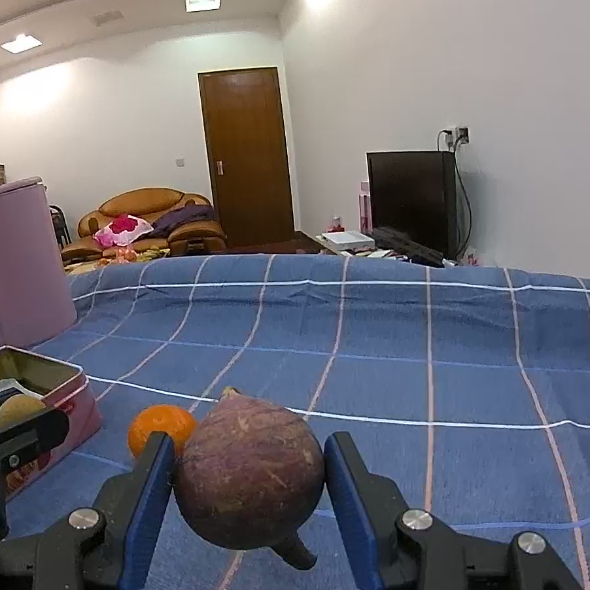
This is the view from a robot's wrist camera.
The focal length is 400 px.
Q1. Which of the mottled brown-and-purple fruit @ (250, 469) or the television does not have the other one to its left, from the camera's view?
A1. The mottled brown-and-purple fruit.

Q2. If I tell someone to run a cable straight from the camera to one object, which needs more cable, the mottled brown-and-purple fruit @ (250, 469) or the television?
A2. The television.

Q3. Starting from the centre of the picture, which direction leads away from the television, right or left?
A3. Left.

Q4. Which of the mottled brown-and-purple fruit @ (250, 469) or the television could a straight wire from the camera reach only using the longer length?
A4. The television.

